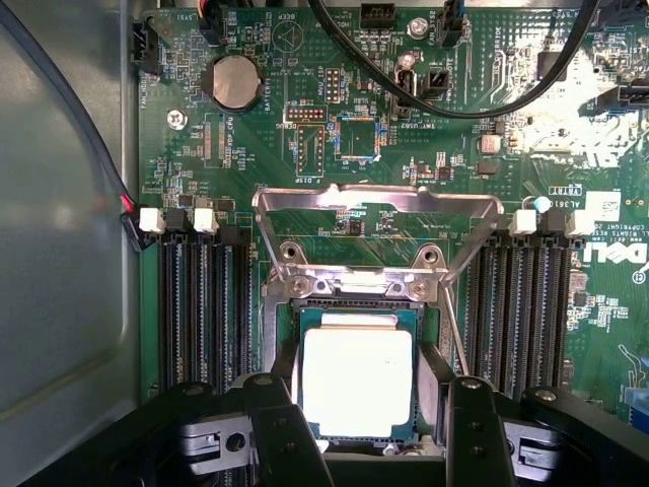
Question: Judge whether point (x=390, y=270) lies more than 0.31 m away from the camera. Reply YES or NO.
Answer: NO

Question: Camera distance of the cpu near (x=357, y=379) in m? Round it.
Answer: 0.15

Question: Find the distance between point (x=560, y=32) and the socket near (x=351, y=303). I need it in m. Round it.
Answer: 0.13

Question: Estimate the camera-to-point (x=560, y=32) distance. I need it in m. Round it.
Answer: 0.15

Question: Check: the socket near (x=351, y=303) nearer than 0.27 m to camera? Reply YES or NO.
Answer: YES

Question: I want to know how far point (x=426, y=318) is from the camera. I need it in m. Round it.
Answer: 0.16

